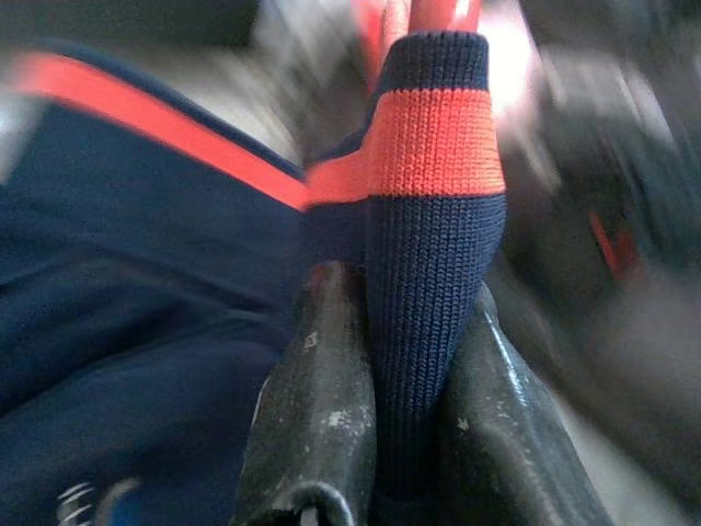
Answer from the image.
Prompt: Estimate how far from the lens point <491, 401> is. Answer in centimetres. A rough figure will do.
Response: Close to 6 cm.

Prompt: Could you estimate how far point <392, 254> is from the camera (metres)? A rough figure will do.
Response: The camera is 0.06 m from point <392, 254>.

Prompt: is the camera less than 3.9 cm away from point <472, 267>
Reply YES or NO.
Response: NO.

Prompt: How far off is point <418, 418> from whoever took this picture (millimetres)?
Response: 63 mm or so.

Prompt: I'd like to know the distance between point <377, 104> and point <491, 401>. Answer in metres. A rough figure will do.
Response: Just about 0.04 m.

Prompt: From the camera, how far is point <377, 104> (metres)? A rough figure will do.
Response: 0.06 m, roughly.

